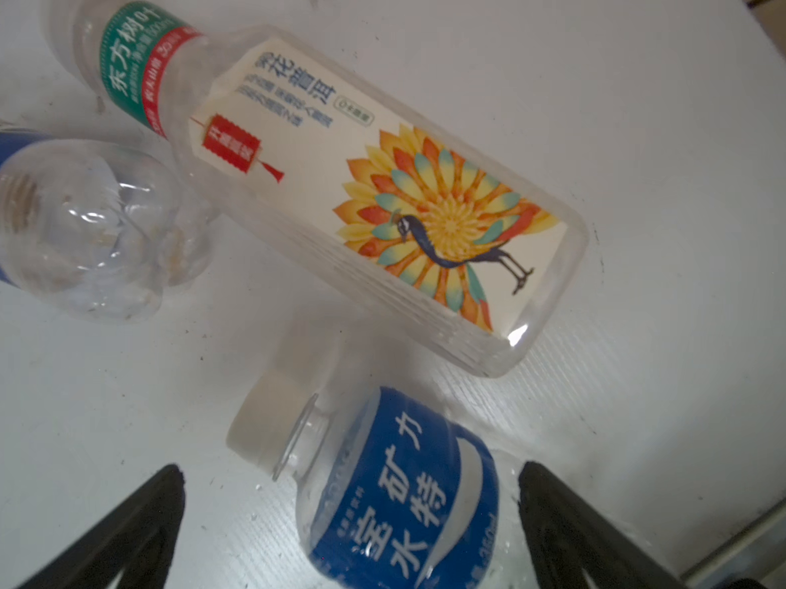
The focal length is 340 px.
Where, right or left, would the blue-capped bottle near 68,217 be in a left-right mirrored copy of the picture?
right
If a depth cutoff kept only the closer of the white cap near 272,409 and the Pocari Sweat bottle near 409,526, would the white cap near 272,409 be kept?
no
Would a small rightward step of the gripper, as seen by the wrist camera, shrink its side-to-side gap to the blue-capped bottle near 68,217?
no
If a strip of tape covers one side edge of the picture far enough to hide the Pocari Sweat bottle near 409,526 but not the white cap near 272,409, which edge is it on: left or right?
right
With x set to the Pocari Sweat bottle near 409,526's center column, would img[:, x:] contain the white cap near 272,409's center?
no
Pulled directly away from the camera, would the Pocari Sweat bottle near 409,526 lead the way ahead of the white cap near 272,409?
no
